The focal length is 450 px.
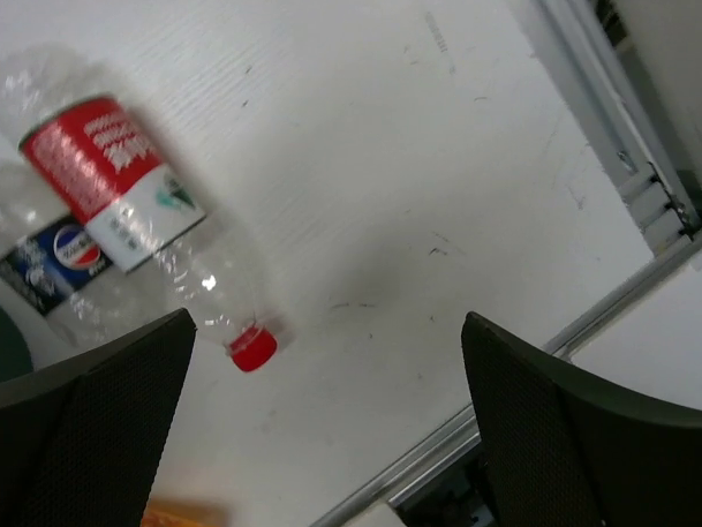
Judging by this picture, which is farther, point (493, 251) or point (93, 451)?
point (493, 251)

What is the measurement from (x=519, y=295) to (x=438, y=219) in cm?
9.7

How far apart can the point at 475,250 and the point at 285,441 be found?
0.218m

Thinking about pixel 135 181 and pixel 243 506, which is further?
pixel 243 506

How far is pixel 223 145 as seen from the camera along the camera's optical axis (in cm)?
31.0

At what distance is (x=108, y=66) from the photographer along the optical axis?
0.946 feet

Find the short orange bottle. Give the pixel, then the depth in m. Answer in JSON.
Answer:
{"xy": [183, 522], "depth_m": 0.355}

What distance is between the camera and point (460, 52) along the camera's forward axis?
322 mm

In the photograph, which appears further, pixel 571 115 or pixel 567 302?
pixel 567 302

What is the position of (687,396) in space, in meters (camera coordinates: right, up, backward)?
(0.313, -0.123, -0.417)

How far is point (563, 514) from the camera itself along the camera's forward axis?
3.14 inches

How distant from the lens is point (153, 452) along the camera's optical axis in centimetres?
11.9

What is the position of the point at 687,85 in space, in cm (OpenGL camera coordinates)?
(27.0, 14.2, -36.3)

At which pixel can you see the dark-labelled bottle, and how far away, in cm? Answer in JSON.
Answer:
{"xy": [57, 257], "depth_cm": 26.4}

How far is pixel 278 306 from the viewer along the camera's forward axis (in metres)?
0.341

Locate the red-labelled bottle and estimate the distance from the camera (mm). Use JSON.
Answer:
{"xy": [126, 194], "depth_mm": 252}

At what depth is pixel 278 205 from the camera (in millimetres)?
325

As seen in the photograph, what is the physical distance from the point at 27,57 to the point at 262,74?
0.146m

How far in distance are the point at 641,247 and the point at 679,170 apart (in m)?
0.079

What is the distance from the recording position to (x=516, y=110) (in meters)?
0.337
